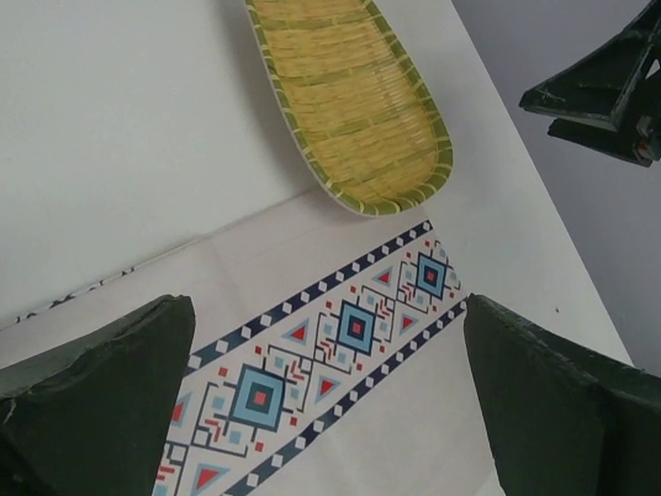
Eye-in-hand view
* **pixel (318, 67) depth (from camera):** 0.397 m
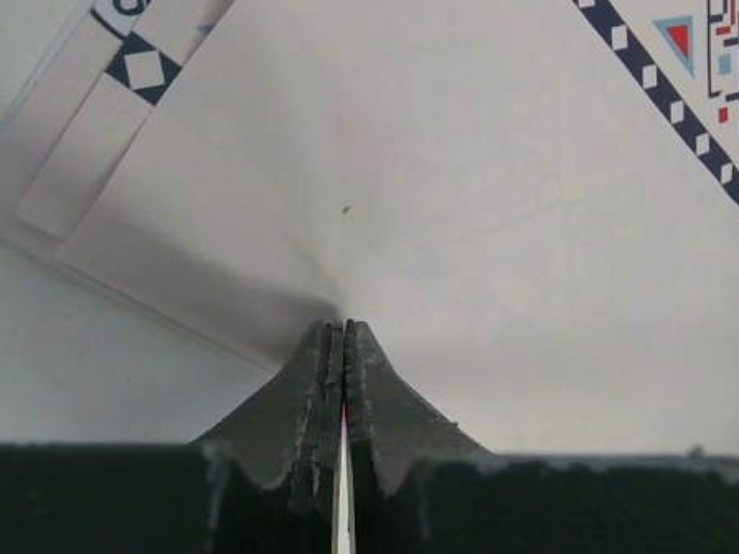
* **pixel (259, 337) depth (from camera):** 0.145 m
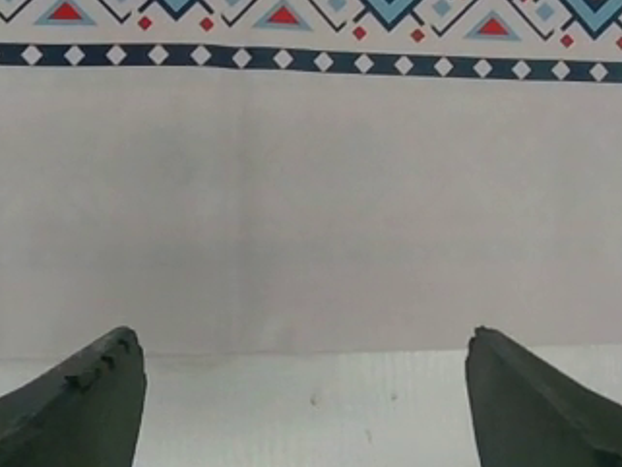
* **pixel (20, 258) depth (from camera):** 0.326 m
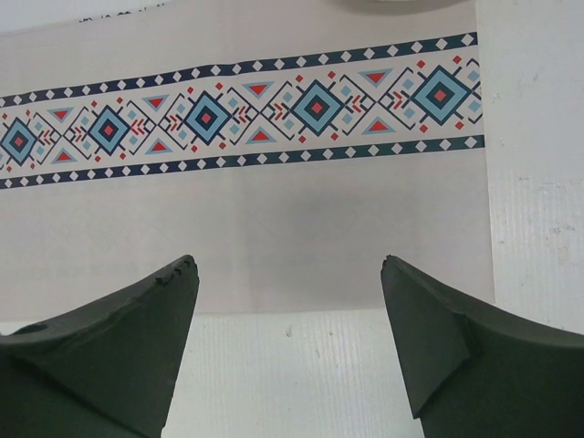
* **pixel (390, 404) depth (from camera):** 0.296 m
